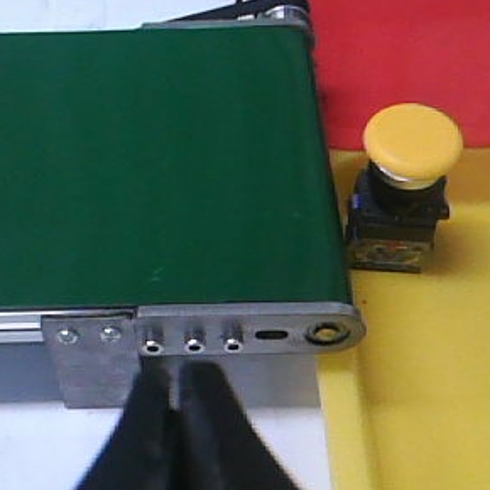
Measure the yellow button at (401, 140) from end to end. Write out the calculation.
Actual size ~ 3.7 cm
Opposite edges: (363, 138), (462, 145)
Apparent size = sqrt((462 - 363)**2 + (145 - 138)**2) = 99 px
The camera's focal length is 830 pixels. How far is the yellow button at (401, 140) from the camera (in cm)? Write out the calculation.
Distance = focal length * actual size / apparent size = 830 * 3.7 / 99 = 31.0 cm
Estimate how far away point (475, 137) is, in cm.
38.8
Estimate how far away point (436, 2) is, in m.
0.499
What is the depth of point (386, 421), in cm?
33.3
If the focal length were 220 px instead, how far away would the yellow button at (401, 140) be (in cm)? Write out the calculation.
Distance = focal length * actual size / apparent size = 220 * 3.7 / 99 = 8.2 cm
